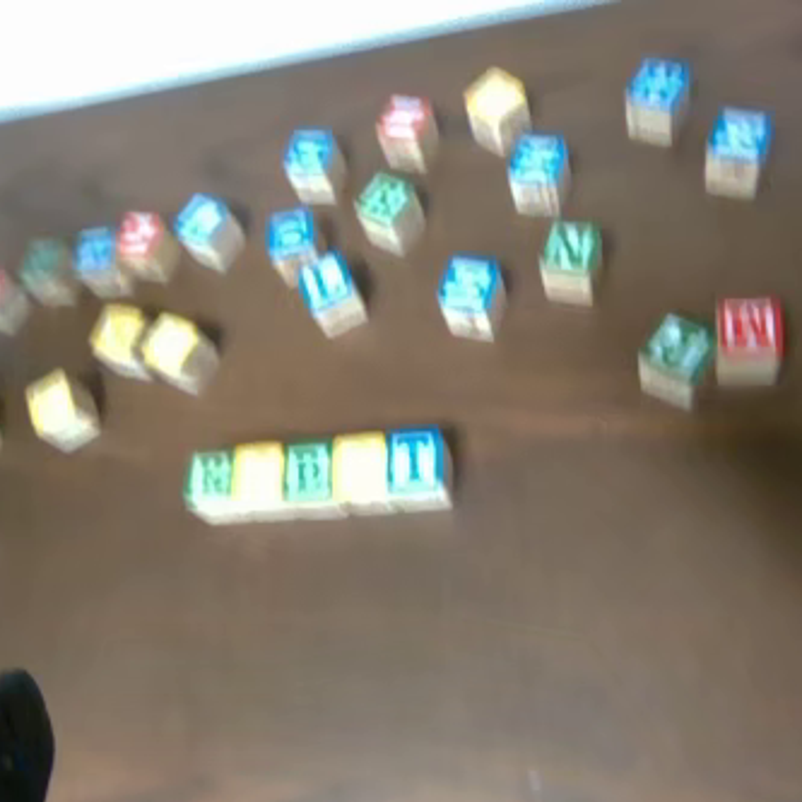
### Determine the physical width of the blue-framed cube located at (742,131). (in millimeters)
The blue-framed cube located at (742,131): about 32 millimetres.

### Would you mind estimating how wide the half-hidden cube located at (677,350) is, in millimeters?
Roughly 33 millimetres.

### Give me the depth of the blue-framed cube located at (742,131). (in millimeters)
Maybe 448 millimetres.

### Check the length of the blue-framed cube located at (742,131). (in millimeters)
My estimate is 50 millimetres.

